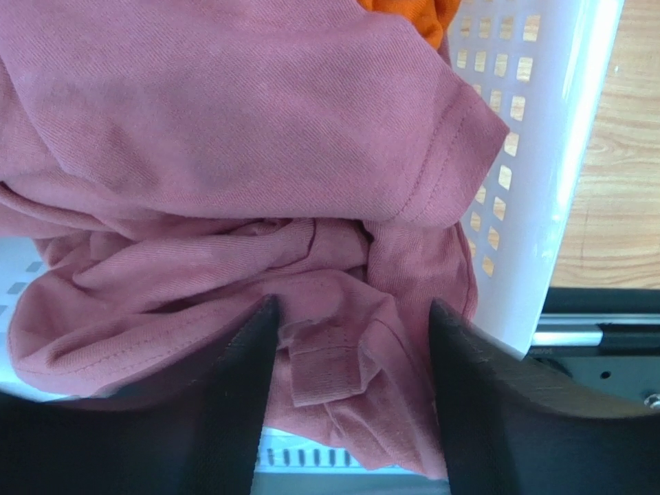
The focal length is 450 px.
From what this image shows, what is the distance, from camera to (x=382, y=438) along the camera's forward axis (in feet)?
0.426

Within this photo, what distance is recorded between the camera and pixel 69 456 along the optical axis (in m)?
0.047

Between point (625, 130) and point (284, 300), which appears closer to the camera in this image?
point (284, 300)

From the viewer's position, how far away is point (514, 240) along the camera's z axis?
0.127m

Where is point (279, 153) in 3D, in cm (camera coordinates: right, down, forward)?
(-1.3, -2.4, 11.7)

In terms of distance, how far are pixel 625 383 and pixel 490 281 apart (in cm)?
20.7

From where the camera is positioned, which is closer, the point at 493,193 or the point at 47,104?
the point at 47,104

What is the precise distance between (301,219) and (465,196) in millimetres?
49

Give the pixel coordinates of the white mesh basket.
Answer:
(540, 155)

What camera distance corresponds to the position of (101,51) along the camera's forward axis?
11.2 cm

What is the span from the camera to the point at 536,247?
0.123 m

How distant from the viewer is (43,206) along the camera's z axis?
0.153 meters

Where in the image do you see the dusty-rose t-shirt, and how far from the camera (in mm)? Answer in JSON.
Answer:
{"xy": [219, 113], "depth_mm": 116}

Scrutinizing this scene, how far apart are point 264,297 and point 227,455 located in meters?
0.052

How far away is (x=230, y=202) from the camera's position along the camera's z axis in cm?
12.4

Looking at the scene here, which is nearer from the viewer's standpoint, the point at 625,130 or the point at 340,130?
the point at 340,130

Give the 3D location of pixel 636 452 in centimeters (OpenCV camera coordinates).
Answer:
(3.1, 2.0, 4.2)

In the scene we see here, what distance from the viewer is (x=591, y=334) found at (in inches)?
10.44

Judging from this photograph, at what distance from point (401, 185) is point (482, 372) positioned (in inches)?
2.15
